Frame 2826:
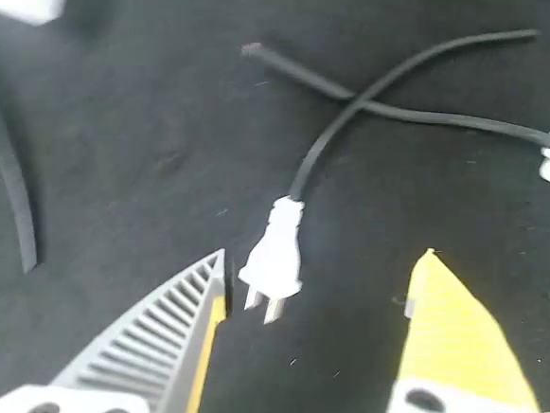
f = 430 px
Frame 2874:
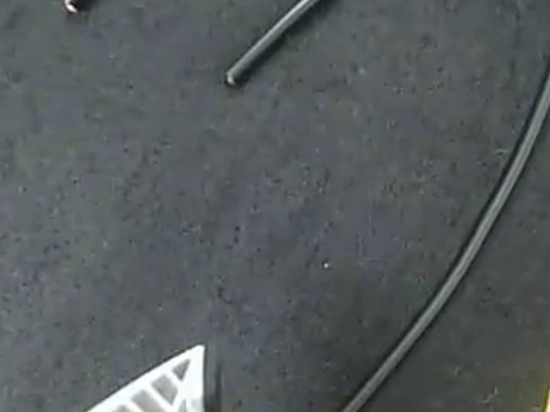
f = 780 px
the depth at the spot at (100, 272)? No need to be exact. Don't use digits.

Sixteen centimetres

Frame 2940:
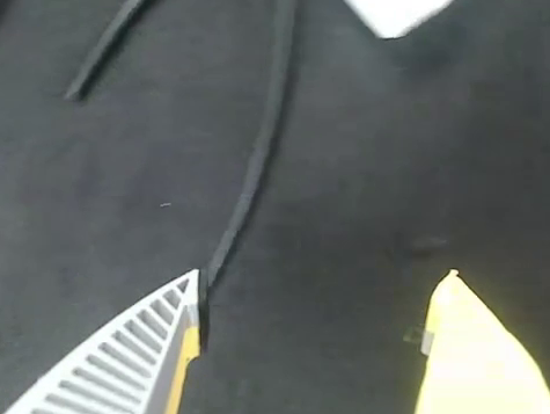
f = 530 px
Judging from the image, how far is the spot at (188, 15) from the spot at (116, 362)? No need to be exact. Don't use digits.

Eleven centimetres

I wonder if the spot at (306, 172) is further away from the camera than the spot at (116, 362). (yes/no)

Yes

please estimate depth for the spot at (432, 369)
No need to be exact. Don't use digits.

Nine centimetres

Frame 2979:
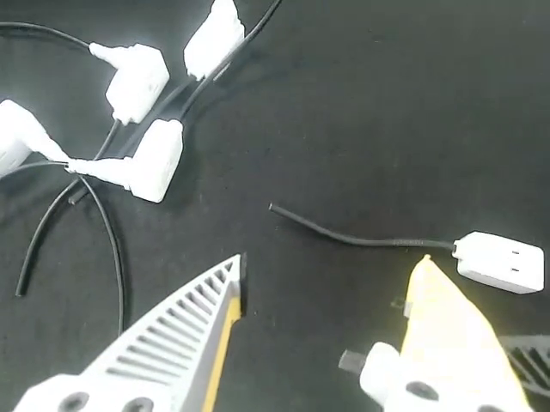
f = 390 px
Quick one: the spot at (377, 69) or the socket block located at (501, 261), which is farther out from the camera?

The spot at (377, 69)

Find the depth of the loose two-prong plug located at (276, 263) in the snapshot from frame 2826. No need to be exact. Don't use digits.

Nineteen centimetres

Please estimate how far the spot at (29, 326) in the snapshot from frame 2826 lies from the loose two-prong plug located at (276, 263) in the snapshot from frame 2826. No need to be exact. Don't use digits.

Twelve centimetres

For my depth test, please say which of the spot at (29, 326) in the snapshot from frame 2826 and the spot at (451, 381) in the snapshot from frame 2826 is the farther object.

The spot at (29, 326) in the snapshot from frame 2826

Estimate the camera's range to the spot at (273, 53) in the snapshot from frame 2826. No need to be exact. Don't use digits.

Seventeen centimetres

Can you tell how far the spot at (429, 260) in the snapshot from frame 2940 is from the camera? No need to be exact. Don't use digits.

Eighteen centimetres

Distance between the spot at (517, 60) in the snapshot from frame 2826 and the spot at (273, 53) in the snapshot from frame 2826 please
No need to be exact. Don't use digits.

Ten centimetres

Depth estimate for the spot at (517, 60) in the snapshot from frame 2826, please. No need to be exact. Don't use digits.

Eighteen centimetres

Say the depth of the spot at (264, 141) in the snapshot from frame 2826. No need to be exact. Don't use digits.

Eighteen centimetres

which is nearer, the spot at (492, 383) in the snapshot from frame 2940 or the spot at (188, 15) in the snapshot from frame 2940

The spot at (492, 383) in the snapshot from frame 2940

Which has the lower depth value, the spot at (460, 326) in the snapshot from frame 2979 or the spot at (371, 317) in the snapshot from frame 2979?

The spot at (460, 326) in the snapshot from frame 2979

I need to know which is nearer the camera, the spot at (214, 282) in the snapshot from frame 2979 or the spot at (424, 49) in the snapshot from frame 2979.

The spot at (214, 282) in the snapshot from frame 2979

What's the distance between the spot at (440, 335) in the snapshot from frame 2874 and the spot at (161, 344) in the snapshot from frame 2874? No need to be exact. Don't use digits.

Six centimetres

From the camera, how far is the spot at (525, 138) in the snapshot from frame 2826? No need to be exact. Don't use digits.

Nineteen centimetres

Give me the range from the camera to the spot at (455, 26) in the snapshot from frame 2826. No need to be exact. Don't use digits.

Eighteen centimetres

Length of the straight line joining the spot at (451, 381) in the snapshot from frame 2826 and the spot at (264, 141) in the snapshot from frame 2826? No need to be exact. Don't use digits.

Twelve centimetres

